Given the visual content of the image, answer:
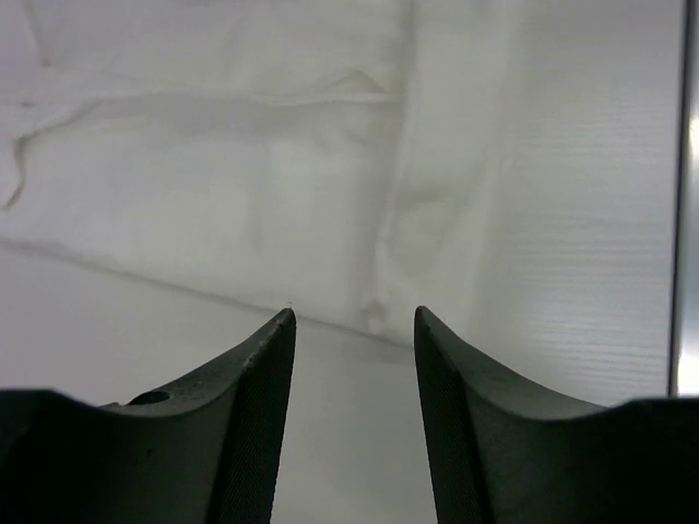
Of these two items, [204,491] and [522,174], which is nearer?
[204,491]

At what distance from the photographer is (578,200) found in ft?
0.702

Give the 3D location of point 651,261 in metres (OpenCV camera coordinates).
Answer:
(0.142, -0.001, 0.204)

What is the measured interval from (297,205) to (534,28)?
16.1 centimetres

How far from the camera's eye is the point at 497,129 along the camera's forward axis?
225 mm

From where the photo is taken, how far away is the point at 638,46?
0.204 m

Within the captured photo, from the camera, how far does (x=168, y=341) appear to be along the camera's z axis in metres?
0.303

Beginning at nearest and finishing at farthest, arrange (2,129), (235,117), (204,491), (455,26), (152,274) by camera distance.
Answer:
(204,491) < (455,26) < (235,117) < (152,274) < (2,129)

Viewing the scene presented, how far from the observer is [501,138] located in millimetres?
224

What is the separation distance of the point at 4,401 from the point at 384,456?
0.244m

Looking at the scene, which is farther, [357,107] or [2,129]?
[2,129]

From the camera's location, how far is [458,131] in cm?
23.0

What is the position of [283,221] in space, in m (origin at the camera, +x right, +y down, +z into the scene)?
(-0.045, -0.027, 0.268)

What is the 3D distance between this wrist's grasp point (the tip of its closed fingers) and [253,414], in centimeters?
6.3

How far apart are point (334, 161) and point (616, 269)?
0.531ft

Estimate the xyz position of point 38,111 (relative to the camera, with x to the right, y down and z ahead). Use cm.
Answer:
(-25.3, -12.2, 33.8)

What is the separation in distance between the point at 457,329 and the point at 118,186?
0.858ft

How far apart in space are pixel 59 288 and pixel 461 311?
12.31 inches

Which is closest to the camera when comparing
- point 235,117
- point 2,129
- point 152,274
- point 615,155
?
point 615,155

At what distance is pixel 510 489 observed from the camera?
6.1cm

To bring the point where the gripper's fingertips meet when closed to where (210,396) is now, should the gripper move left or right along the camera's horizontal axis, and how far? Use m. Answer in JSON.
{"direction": "left", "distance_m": 0.024}

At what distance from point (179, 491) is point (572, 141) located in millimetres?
225

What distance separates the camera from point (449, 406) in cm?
9.2

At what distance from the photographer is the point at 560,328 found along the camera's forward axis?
0.715 feet

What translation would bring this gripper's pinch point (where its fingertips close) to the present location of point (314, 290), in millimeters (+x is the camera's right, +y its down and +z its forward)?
(-24, -2, 114)

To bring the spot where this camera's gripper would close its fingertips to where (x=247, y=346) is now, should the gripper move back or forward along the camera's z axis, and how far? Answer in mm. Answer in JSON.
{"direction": "back", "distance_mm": 43}

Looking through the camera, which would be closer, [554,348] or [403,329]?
[554,348]
